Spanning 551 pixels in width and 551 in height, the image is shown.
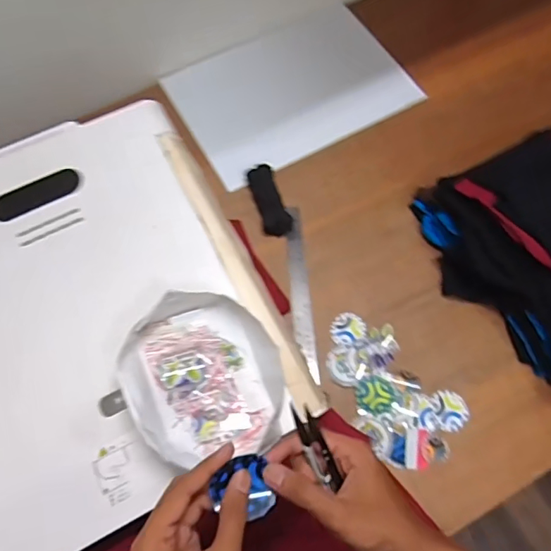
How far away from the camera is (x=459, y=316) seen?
753 millimetres

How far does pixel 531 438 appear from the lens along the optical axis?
704 mm

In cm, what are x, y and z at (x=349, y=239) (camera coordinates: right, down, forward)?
(12.4, -6.0, 84.0)

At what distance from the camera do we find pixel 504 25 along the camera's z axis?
3.392ft

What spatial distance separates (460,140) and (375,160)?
5.84 inches

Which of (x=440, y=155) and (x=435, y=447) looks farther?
(x=440, y=155)

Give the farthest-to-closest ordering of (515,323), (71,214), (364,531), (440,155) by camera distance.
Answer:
1. (440,155)
2. (515,323)
3. (71,214)
4. (364,531)

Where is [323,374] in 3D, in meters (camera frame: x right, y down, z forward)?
(0.071, 0.147, 0.740)

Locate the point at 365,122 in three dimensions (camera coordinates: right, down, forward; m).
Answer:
(0.172, -0.292, 0.955)

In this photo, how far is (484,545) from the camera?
4.380ft

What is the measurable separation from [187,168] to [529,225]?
0.469m

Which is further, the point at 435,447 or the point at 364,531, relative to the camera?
the point at 435,447

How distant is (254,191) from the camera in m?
0.847

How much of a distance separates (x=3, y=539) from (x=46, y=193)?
0.416m

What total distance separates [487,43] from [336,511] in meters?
1.024

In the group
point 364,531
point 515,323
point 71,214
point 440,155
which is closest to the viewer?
point 364,531

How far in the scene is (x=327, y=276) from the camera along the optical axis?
0.819 m

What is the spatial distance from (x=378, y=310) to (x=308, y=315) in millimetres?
110

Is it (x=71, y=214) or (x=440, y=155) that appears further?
(x=440, y=155)

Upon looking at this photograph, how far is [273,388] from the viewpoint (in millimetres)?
559

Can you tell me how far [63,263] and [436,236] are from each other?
1.817ft

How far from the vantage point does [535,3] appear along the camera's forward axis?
100.9 centimetres

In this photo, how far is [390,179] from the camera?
86.2 cm
